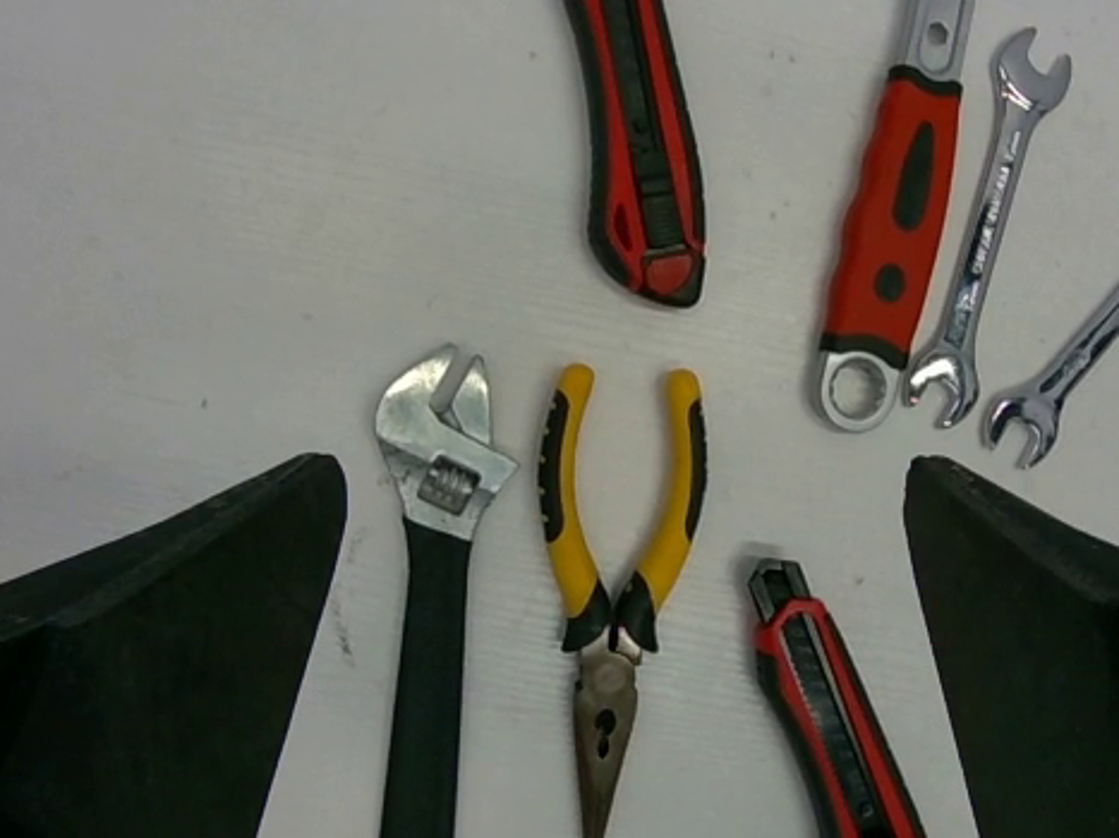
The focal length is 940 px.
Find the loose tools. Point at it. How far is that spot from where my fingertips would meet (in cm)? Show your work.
Where the fingertips would meet: pixel (621, 474), depth ≈ 14.9 cm
Loose tools: pixel (628, 96), depth ≈ 31.3 cm
Ahead = object depth − fingertip depth = 31.3 − 14.9 = 16.4 cm
Right of the fingertips ≈ -0.4 cm
Down from the fingertips ≈ -10.8 cm
Total distance = √(ahead² + right² + down²) = √(16.4² + (-0.4)² + (-10.8)²) = 19.6 cm
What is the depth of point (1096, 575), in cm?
9.2
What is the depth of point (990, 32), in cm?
35.9
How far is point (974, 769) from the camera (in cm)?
11.9
